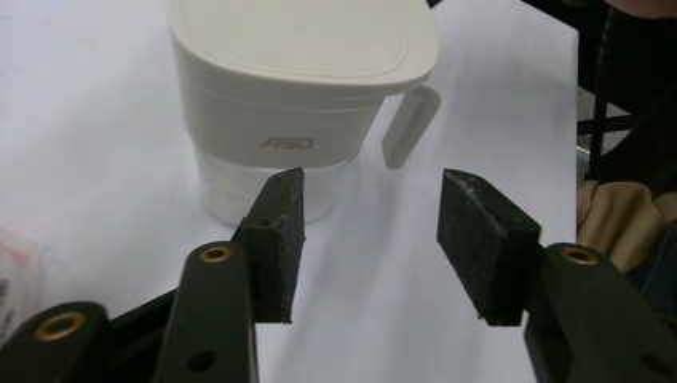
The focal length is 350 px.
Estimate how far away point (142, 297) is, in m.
0.162
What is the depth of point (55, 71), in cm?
20.5
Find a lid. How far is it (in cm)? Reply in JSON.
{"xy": [358, 45], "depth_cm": 11.1}
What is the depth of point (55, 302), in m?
0.153
